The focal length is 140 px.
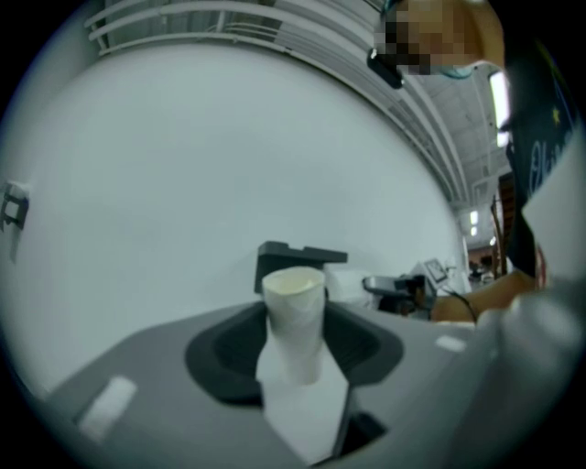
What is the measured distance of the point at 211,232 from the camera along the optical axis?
261 millimetres

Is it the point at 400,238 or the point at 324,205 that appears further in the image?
the point at 400,238

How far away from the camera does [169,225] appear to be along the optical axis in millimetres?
227

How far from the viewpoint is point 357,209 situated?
45.0cm

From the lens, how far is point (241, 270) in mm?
270

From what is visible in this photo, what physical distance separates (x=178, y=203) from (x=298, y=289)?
0.309m

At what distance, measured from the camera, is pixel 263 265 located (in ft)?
0.940

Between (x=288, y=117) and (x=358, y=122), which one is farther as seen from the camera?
(x=358, y=122)

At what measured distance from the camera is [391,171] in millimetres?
654

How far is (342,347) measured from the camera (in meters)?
0.081

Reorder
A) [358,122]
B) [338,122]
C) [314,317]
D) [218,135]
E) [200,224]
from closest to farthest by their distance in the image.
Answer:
[314,317]
[200,224]
[218,135]
[338,122]
[358,122]

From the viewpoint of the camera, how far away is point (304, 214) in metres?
0.358

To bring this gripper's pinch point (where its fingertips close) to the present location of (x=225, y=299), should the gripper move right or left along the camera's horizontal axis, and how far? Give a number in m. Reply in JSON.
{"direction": "left", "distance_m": 0.146}

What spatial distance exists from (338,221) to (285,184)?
0.187 meters

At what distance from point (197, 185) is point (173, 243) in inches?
5.37

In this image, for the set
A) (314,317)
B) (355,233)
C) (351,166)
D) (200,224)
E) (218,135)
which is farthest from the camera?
(351,166)

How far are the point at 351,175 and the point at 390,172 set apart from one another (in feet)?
1.250

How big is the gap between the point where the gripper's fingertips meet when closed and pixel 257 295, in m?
0.198

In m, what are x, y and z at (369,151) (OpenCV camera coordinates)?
(0.389, -0.428, 0.603)

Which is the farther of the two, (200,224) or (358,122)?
(358,122)

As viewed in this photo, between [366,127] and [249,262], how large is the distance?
1.015 meters

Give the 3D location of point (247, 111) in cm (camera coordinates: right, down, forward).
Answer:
(-15.9, -41.8, 36.4)

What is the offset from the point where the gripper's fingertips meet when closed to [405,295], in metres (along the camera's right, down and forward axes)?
(0.183, 0.053, 0.079)

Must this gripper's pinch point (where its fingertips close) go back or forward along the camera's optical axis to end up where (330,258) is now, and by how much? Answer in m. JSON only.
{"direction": "forward", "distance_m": 0.134}

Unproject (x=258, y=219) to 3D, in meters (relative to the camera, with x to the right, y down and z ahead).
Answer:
(-0.081, -0.033, 0.307)

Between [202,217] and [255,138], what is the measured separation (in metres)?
0.272

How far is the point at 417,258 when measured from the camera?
584mm
